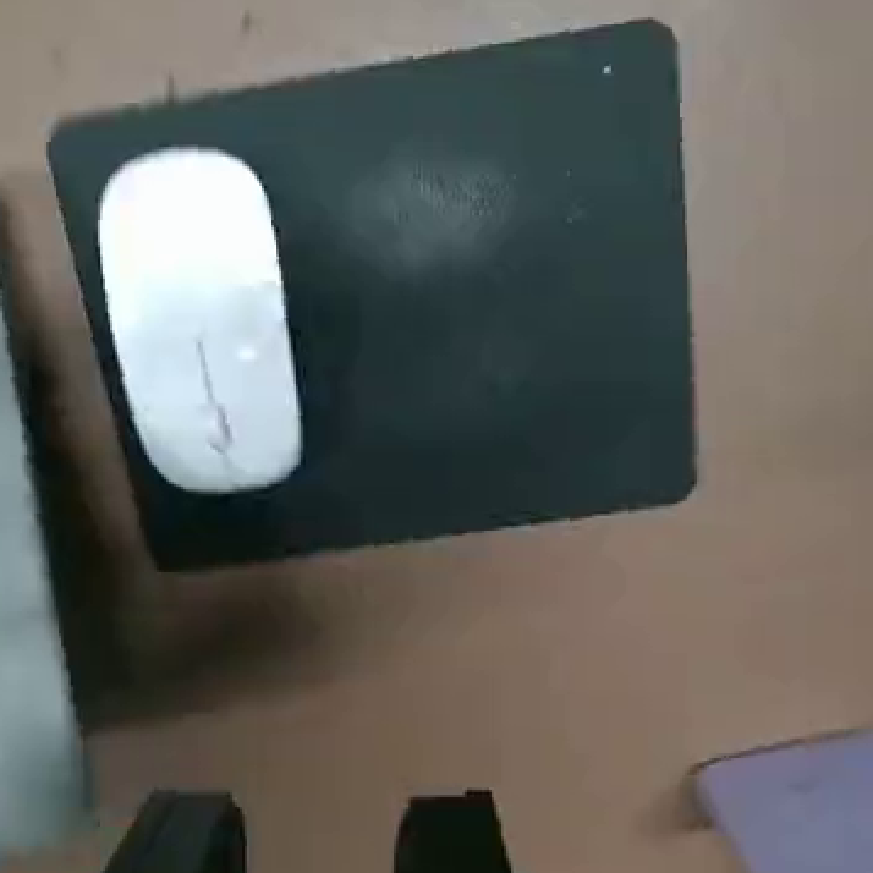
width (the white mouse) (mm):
56
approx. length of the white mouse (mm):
112
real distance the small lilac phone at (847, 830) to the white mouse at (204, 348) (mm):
274
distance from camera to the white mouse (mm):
310
